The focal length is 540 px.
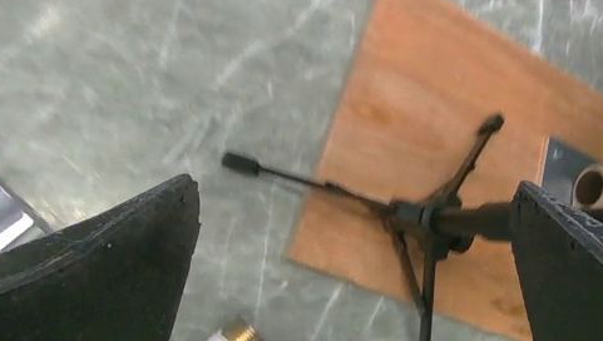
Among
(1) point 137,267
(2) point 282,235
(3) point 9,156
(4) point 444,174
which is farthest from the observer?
(4) point 444,174

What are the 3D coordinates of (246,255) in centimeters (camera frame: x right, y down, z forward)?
(-3.1, 4.9, 33.2)

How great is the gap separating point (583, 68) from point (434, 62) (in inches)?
6.77

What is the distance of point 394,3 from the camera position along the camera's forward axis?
382 mm

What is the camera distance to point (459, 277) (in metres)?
0.36

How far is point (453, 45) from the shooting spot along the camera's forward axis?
0.39 metres

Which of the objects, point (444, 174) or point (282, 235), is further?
point (444, 174)

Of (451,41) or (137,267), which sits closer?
(137,267)

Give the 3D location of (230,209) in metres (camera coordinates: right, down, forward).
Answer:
(-0.041, 0.023, 0.333)

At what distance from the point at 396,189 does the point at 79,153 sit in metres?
0.19

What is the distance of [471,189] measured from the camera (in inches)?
14.89

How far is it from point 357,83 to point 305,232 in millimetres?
106

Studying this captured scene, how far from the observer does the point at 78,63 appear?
318mm

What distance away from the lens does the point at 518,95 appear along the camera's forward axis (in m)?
0.41

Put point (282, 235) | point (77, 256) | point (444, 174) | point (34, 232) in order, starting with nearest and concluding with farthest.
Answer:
1. point (77, 256)
2. point (34, 232)
3. point (282, 235)
4. point (444, 174)

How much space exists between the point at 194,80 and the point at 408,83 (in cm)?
14.4

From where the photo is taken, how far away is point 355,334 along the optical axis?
1.140 feet

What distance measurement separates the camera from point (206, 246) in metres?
0.33

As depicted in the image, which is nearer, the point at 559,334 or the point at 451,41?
the point at 559,334

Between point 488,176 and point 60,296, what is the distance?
34.0 centimetres

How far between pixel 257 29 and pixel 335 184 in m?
0.11

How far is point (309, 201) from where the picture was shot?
339 millimetres

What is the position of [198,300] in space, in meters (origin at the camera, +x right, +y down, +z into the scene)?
(-0.056, 0.072, 0.320)
